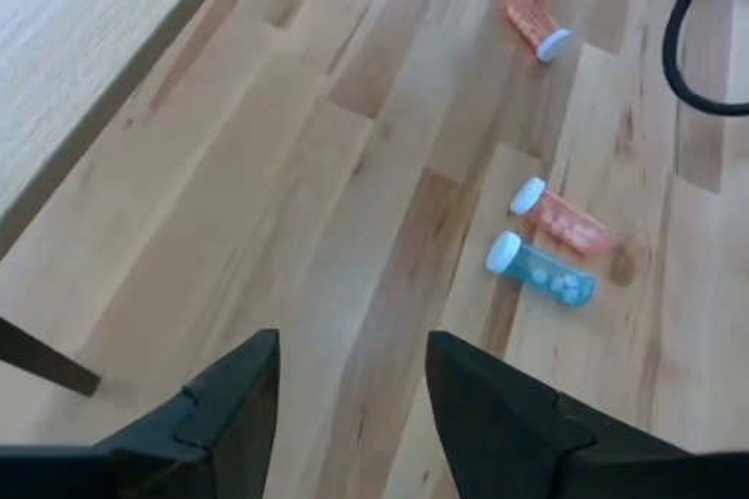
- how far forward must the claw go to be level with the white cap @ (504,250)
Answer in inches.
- 7.3 inches.
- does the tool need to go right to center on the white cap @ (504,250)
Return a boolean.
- True
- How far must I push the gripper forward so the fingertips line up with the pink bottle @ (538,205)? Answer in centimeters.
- 22.2 centimeters.
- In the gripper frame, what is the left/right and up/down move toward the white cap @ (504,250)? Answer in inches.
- 4.1 inches to the right, then 1.3 inches down.
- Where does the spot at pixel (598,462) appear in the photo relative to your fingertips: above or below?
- Below.
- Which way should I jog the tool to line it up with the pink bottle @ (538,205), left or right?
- Right.
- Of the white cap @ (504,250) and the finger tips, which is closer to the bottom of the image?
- The finger tips.
